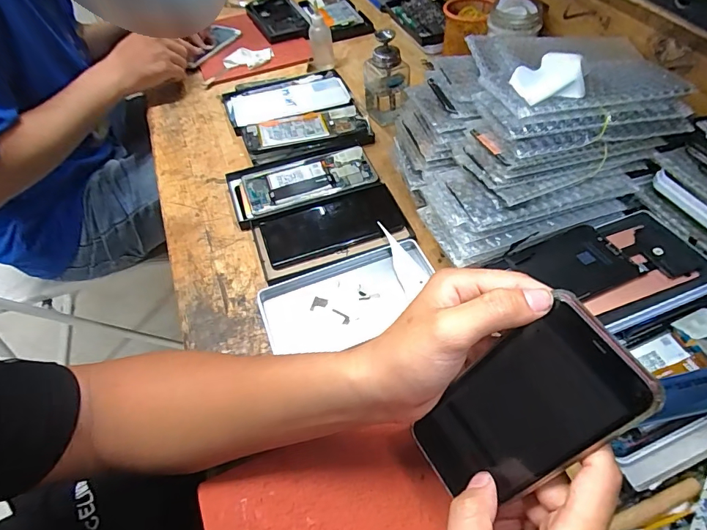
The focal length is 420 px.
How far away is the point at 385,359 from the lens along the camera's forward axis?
0.246 metres

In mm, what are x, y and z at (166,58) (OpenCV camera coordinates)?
(-277, -309, 647)

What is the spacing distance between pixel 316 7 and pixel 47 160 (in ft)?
1.800

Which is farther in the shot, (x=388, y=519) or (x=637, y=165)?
(x=637, y=165)

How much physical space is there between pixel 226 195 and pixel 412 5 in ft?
1.856

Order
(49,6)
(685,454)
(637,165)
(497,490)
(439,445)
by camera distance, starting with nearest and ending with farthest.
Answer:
1. (497,490)
2. (439,445)
3. (685,454)
4. (637,165)
5. (49,6)

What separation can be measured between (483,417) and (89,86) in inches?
26.57

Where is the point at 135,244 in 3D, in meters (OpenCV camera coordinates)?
(-0.385, -0.036, 0.773)

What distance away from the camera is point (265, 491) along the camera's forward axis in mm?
330

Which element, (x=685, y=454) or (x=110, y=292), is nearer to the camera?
(x=685, y=454)

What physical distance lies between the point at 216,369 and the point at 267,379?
4.7cm

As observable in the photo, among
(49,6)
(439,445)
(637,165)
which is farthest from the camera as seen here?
(49,6)

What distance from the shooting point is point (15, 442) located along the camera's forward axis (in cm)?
29.8

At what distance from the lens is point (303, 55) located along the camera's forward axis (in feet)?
2.480

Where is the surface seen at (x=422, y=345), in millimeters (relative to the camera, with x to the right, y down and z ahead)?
(39, 45, 230)

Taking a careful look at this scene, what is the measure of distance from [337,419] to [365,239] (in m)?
0.246

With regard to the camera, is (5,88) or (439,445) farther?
(5,88)

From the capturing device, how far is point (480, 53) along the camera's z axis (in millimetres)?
440

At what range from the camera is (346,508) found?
12.58 inches

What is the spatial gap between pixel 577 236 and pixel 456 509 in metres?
0.280

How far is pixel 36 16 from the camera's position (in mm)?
621

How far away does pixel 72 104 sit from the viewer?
2.003 feet

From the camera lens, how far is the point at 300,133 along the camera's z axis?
58.3 centimetres
